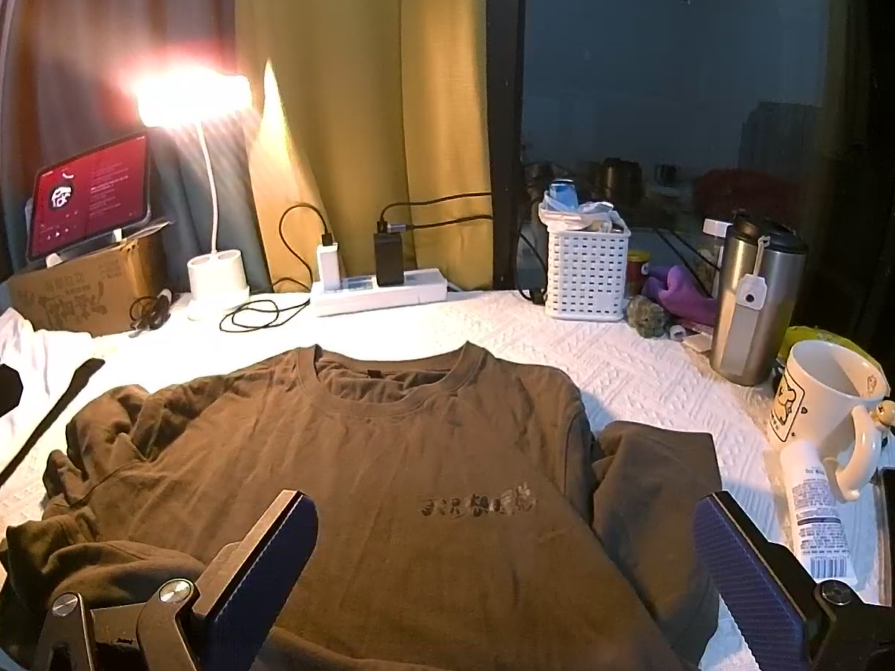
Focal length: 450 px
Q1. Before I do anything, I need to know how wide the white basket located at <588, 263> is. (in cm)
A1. 9.4 cm

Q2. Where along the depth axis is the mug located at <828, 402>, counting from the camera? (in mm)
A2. 278 mm

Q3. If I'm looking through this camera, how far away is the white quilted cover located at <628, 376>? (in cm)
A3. 44.3 cm

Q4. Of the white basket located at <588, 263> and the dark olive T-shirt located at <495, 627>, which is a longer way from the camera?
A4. the white basket

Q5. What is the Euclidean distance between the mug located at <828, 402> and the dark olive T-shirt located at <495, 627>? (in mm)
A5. 283 mm

